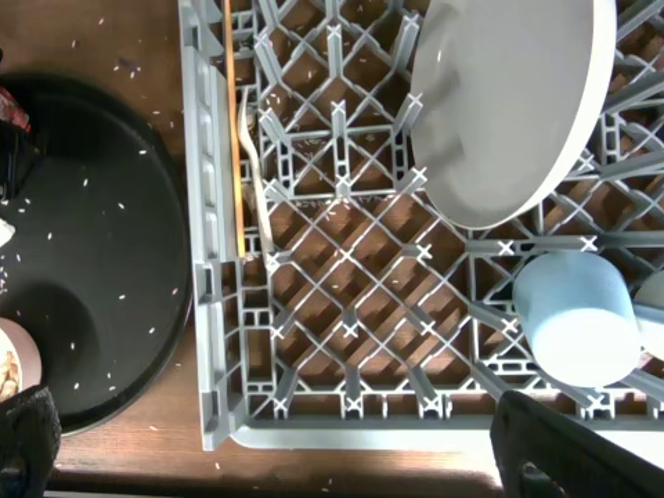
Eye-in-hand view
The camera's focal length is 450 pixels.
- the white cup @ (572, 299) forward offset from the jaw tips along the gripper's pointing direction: 7.1 inches
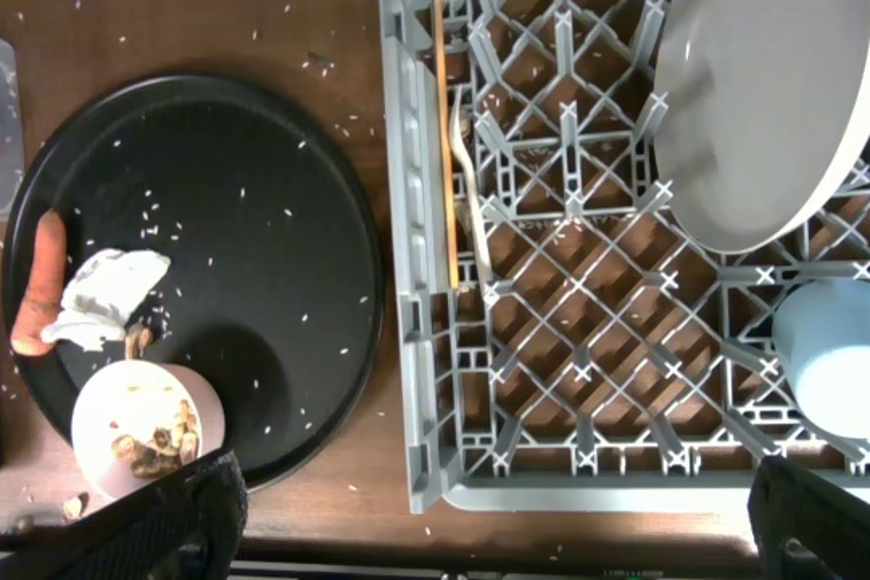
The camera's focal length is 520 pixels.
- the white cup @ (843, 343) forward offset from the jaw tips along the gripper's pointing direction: 7.0 inches
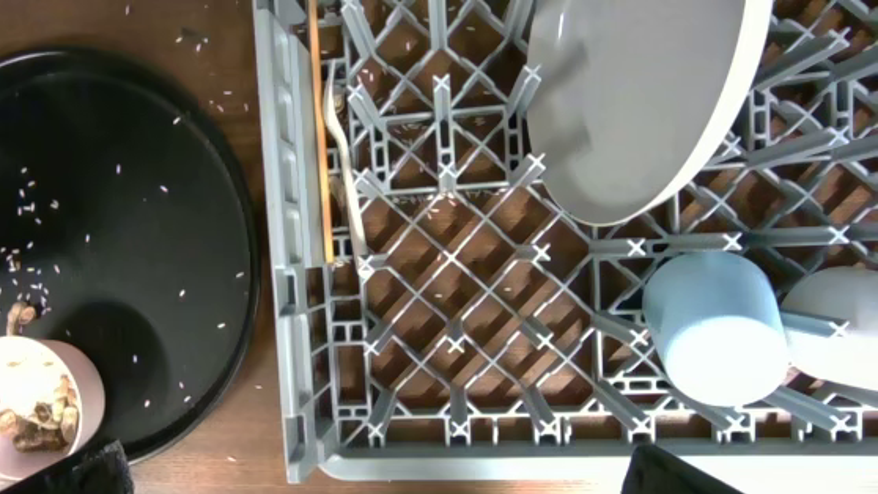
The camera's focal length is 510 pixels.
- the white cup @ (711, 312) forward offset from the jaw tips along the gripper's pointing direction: 7.1 inches
